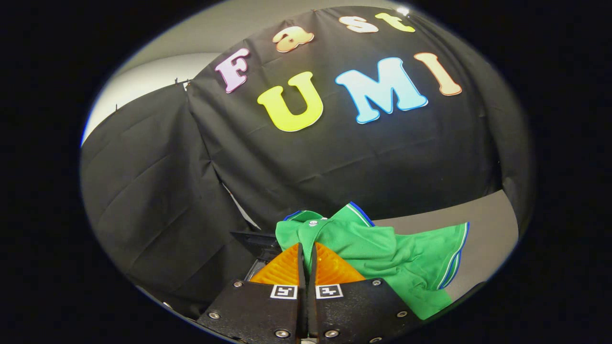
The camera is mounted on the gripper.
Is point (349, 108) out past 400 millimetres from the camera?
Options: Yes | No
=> Yes
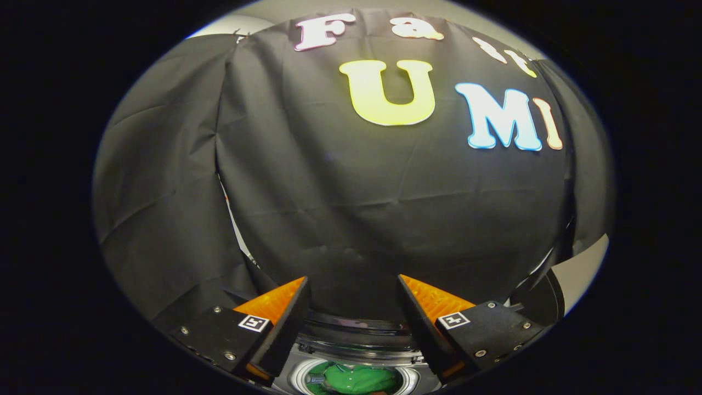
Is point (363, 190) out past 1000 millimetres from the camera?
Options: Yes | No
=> No
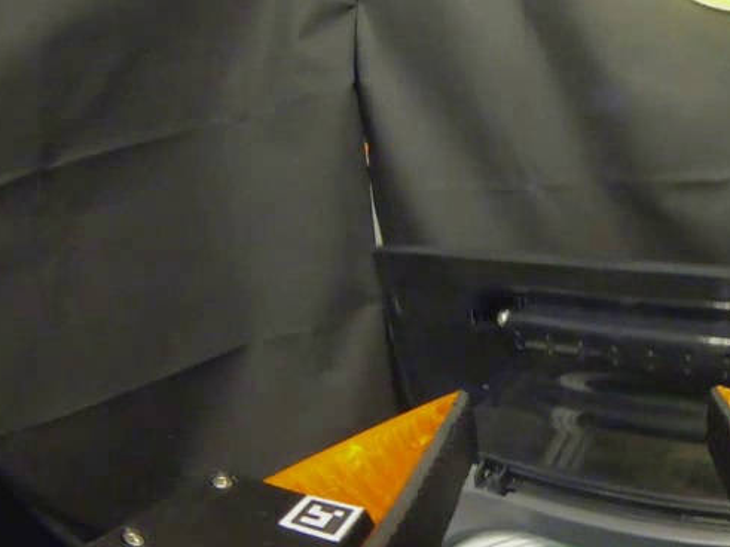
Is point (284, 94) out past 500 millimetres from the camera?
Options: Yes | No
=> Yes
